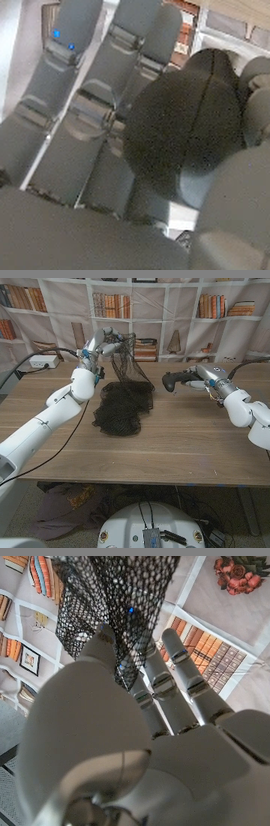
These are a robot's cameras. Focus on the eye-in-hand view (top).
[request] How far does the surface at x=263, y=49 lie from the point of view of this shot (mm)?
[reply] ~660 mm
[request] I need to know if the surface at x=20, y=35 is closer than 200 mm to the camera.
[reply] No
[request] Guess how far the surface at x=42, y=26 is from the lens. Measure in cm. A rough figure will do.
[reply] ~49 cm
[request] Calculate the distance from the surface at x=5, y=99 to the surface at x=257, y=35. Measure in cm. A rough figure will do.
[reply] ~50 cm
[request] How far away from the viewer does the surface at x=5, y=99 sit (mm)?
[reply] ~495 mm
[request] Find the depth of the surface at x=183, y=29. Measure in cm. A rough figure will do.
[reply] ~58 cm
